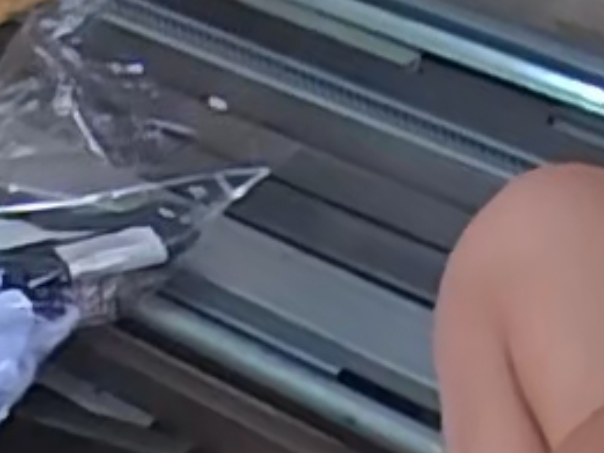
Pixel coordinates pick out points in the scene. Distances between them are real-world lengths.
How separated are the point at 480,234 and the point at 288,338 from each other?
0.380 m

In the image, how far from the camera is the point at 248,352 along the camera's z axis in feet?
3.347

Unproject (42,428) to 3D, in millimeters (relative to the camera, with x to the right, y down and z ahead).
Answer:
(-184, 144, 962)

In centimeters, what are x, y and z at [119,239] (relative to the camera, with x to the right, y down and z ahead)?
(-13.5, 0.9, 100.4)

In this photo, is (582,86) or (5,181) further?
(582,86)

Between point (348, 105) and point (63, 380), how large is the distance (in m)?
0.398

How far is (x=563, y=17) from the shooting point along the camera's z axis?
1.573m

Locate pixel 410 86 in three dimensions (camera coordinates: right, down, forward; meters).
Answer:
(0.102, -0.131, 1.291)

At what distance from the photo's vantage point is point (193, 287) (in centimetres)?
102.9

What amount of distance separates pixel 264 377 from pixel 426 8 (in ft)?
1.842

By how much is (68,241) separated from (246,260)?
0.143 m

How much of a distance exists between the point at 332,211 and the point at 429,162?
12.3 cm

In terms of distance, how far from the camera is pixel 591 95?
4.247ft

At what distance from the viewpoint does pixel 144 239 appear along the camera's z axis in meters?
1.004

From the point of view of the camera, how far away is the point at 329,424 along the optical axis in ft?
3.252

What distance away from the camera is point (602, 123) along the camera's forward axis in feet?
4.200

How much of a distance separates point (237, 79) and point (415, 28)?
21.3 centimetres

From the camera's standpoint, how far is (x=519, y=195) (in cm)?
66.8

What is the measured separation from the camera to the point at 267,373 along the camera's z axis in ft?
3.329

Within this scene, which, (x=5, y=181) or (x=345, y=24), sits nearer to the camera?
(x=5, y=181)
